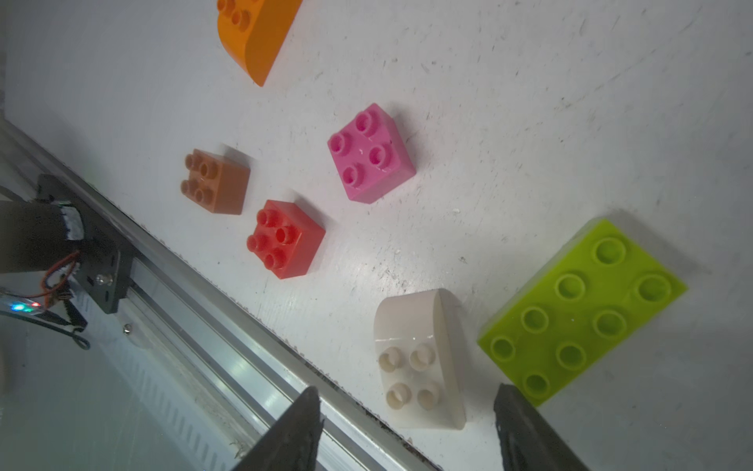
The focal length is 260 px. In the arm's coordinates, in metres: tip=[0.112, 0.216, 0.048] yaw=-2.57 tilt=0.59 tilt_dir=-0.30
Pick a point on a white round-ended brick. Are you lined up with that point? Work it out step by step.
White round-ended brick: at (416, 358)
Spot straight below the gripper: (418, 367)
Error right in the image ~ -0.001 m
Error up in the image ~ 0.004 m
Image right, in the arm's axes = (cos(yaw), sin(yaw)) = (cos(-2.57), sin(-2.57)) = (-0.841, -0.541)
Image up, in the arm's axes = (-sin(yaw), cos(yaw)) = (0.541, -0.841)
Move = error right * image right + error up * image up = -0.001 * (-0.841, -0.541) + 0.004 * (0.541, -0.841) = (0.003, -0.003) m
New position = tip + move = (0.112, 0.216) + (0.003, -0.003) = (0.115, 0.213) m
Length of the move = sqrt(0.003**2 + (-0.003)**2) = 0.004 m
Lined up (within 0.02 m)? 0.004 < 0.02, so yes
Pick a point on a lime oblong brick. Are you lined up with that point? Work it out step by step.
Lime oblong brick: at (583, 311)
Spot straight below the gripper: (418, 367)
Error right in the image ~ 0.057 m
Error up in the image ~ 0.030 m
Image right, in the arm's axes = (cos(yaw), sin(yaw)) = (cos(-2.57), sin(-2.57)) = (-0.841, -0.541)
Image up, in the arm's axes = (-sin(yaw), cos(yaw)) = (0.541, -0.841)
Move = error right * image right + error up * image up = 0.057 * (-0.841, -0.541) + 0.030 * (0.541, -0.841) = (-0.032, -0.056) m
New position = tip + move = (0.112, 0.216) + (-0.032, -0.056) = (0.080, 0.160) m
Length of the move = sqrt((-0.032)**2 + (-0.056)**2) = 0.064 m
Lined up (within 0.02 m)? 0.064 >= 0.02, so no
